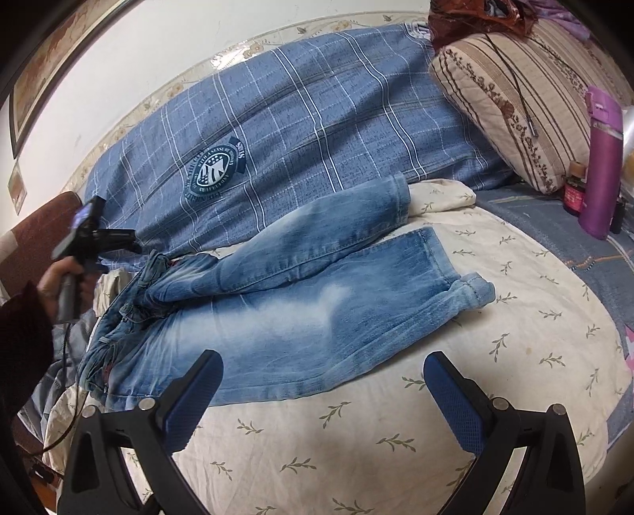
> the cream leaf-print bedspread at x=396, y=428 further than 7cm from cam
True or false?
True
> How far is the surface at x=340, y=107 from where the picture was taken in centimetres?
38.4cm
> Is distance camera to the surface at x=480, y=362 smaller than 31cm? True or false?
True
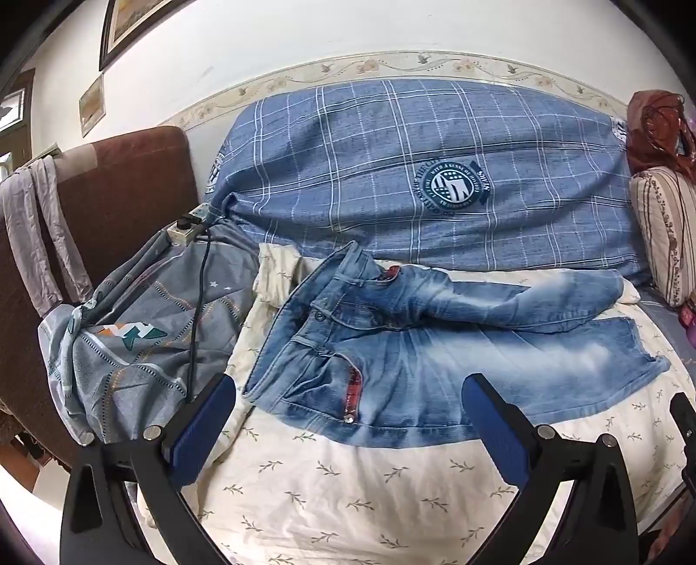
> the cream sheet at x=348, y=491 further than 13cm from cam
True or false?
True
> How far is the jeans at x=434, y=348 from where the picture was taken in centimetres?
33.3cm
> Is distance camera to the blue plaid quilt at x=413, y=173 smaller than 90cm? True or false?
True
